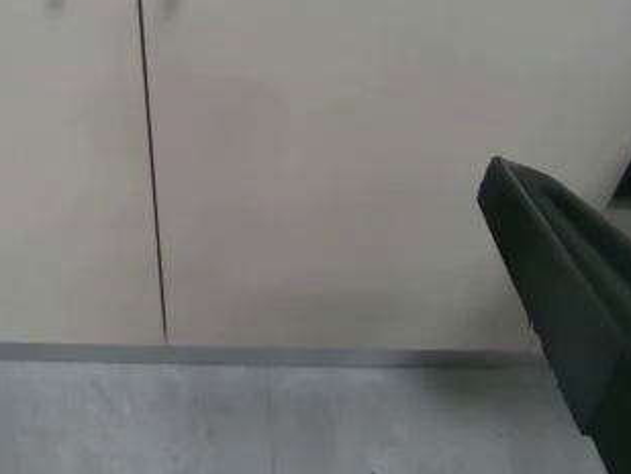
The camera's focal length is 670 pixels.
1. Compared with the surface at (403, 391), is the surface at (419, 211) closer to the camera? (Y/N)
Y
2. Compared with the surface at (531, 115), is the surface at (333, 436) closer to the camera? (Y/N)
N
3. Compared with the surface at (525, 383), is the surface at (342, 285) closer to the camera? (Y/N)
Y
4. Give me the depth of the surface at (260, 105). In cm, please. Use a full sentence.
The image puts the surface at (260, 105) at a depth of 53.3 cm.
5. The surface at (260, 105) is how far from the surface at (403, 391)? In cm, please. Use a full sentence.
The direct distance between the surface at (403, 391) and the surface at (260, 105) works out to 48.0 cm.
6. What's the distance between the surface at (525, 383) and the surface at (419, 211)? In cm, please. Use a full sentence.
The surface at (525, 383) and the surface at (419, 211) are 38.2 cm apart.
